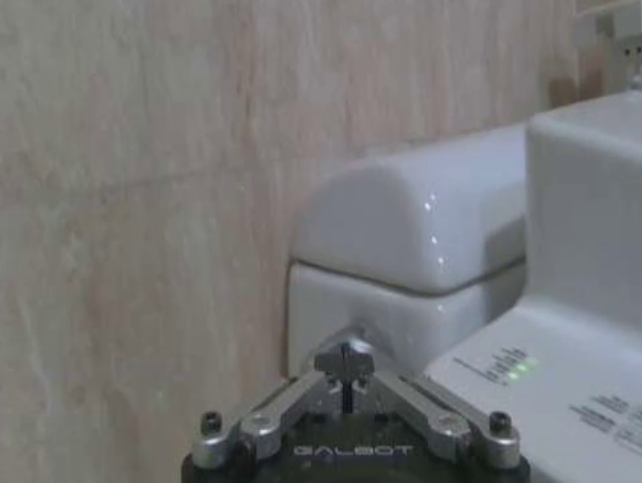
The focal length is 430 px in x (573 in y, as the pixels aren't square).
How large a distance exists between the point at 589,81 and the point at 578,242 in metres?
0.690

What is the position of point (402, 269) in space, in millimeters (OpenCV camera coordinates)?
(50, 13, 267)

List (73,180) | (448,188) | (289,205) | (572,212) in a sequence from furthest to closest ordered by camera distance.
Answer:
(289,205), (73,180), (448,188), (572,212)

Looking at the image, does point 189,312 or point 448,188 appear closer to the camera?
point 448,188

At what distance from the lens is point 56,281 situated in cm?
28.8

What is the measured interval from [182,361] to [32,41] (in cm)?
19.5

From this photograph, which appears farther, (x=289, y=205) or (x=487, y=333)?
(x=289, y=205)

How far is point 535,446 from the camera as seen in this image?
0.153m

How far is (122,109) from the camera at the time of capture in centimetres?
31.3

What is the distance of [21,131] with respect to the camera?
0.910 ft

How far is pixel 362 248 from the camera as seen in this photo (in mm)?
297

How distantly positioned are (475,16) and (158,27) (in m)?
0.433

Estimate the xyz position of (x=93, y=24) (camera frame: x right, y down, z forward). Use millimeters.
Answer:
(-160, -114, 301)

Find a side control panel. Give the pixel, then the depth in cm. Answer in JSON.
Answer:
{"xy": [588, 402], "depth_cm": 16.9}

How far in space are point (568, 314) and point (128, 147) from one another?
0.963ft

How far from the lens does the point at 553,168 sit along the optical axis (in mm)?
216

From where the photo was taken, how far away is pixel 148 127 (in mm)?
322

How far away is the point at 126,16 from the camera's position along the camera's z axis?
1.030ft
